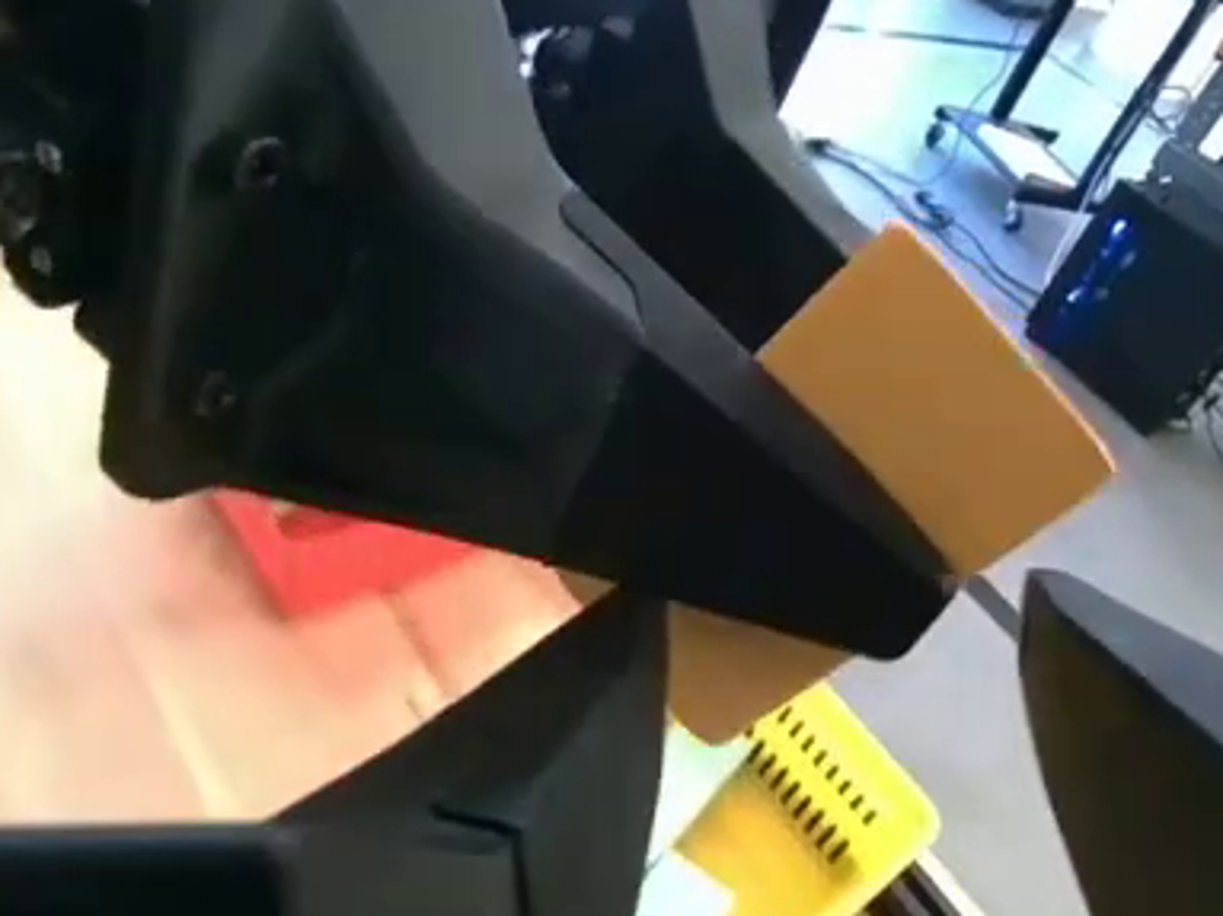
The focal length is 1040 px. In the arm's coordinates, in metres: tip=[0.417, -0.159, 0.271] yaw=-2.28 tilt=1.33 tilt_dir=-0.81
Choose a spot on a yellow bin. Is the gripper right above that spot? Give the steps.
Yellow bin: pixel (812, 831)
Spot straight below the gripper: (858, 613)
Error right in the picture ≈ 0.109 m (measured in the arm's xy plane; from this camera angle, the point appears left of the landing spot)
Error up in the picture ≈ 0.161 m (measured in the arm's xy plane; from this camera angle, the point appears below the landing spot)
Picture right, in the arm's axes = (cos(yaw), sin(yaw)) = (cos(-2.28), sin(-2.28)) = (-0.651, -0.759)
Picture up, in the arm's axes = (-sin(yaw), cos(yaw)) = (0.759, -0.651)
Move = error right × picture right + error up × picture up = 0.109 × (-0.651, -0.759) + 0.161 × (0.759, -0.651) = (0.051, -0.188) m
Goal = tip + move = (0.417, -0.159) + (0.051, -0.188) = (0.468, -0.347) m
Distance to move = √(0.051² + (-0.188)²) = 0.195 m
Lined up (within 0.02 m)? 0.195 ≥ 0.02, so no
